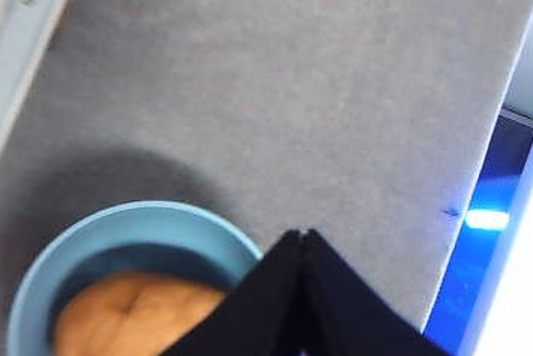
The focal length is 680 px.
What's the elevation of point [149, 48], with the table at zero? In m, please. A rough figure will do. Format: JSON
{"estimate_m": 0.00}
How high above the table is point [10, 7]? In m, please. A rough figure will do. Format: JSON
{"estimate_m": 0.04}
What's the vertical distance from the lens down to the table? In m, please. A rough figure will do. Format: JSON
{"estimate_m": 0.36}
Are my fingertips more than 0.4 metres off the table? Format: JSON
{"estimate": false}
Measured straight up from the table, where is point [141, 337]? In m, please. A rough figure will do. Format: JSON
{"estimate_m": 0.06}
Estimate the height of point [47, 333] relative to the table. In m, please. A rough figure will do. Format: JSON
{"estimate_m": 0.04}
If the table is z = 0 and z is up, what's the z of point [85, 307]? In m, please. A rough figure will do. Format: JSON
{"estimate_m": 0.05}
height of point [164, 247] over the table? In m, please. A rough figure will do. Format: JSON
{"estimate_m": 0.02}
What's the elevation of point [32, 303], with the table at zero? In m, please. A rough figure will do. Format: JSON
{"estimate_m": 0.05}
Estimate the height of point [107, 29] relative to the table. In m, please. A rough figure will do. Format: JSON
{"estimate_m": 0.00}
